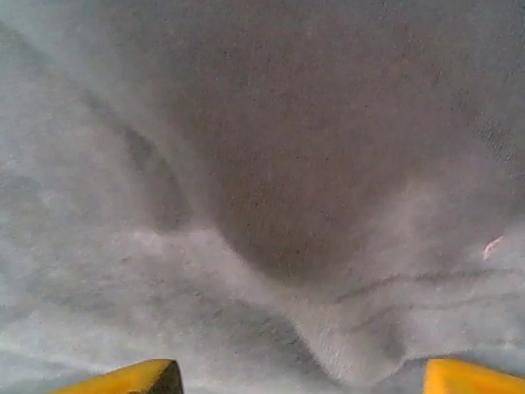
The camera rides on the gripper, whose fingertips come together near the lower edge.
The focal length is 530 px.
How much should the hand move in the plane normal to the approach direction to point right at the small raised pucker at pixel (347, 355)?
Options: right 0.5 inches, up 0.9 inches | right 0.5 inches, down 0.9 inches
right 0.5 inches, down 0.9 inches
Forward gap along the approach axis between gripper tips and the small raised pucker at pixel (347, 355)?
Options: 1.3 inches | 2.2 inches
1.3 inches
